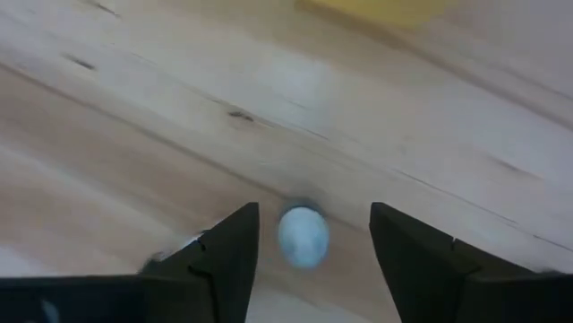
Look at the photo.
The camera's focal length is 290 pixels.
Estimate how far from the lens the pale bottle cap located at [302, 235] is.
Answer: 10.9 centimeters.
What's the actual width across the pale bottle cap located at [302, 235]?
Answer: 2.0 centimeters.
